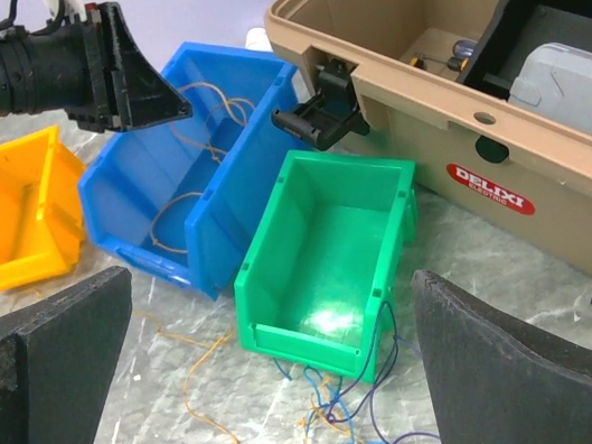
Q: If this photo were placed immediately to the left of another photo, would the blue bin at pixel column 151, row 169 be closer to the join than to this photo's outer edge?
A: no
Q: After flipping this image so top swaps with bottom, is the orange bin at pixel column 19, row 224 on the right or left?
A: left
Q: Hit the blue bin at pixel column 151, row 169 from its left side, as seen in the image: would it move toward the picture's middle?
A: yes
